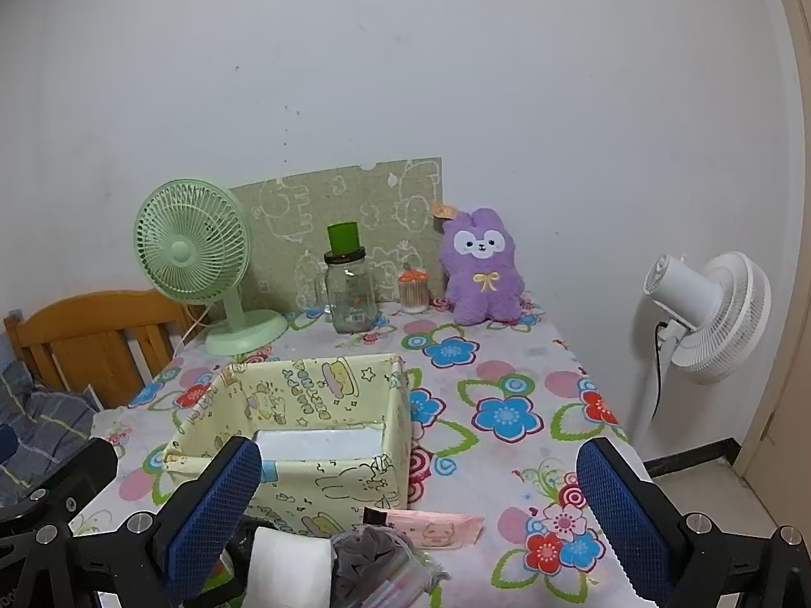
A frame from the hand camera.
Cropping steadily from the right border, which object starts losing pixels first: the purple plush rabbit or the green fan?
The purple plush rabbit
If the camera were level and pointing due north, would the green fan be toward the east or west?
West
